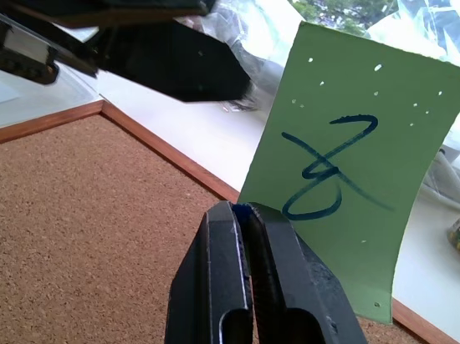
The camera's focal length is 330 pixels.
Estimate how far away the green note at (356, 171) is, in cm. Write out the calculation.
True span ≈ 5.2 cm
Edge pixels: (262, 138), (416, 193)
Span in the image = √((416 − 262)² + (193 − 138)²) = 164 px
Depth = focal length × true span ÷ span in the image = 330 × 5.2 ÷ 164 = 10.5 cm
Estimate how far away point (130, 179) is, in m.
0.273
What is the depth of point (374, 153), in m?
0.104
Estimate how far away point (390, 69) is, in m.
0.098
